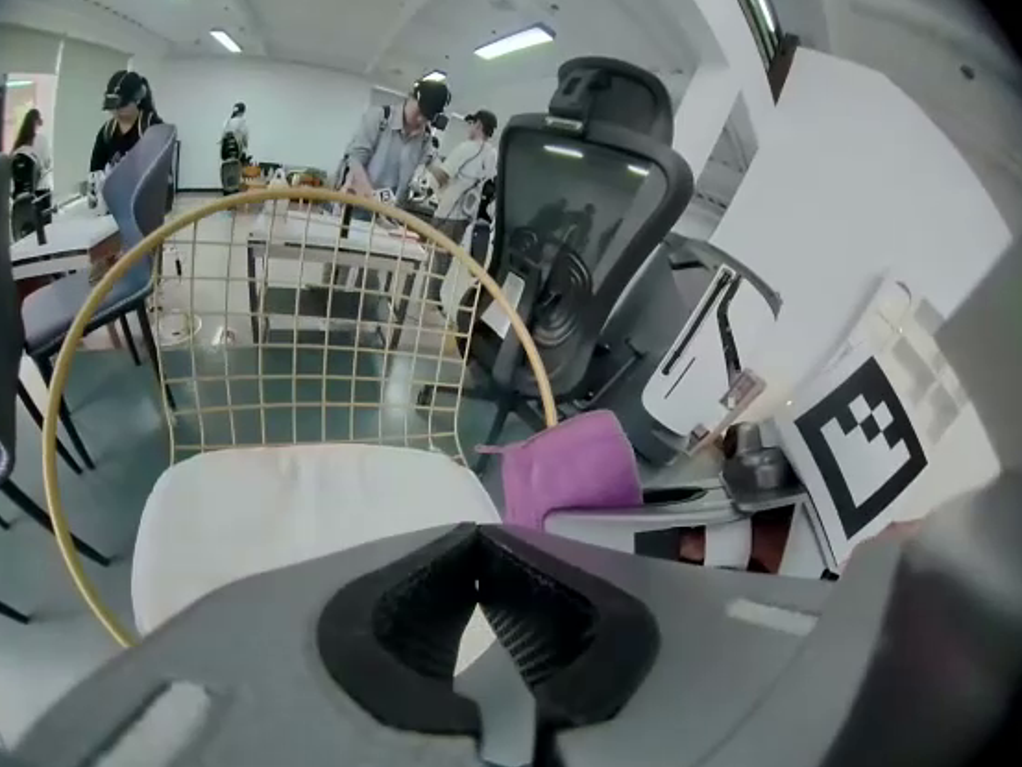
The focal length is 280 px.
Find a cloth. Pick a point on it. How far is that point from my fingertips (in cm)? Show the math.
Where the fingertips would meet: at (491, 518), depth ~ 11.0 cm
Cloth: at (571, 474), depth ~ 16.0 cm
Ahead = object depth - fingertip depth = 16.0 - 11.0 = 5.0 cm
Right of the fingertips ~ 5.2 cm
Down from the fingertips ~ -0.2 cm
Distance = sqrt(ahead**2 + right**2 + down**2) = sqrt(5.0**2 + 5.2**2 + (-0.2)**2) = 7.2 cm
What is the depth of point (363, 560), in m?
0.073
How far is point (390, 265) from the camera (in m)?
1.085
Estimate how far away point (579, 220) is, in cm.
52.4
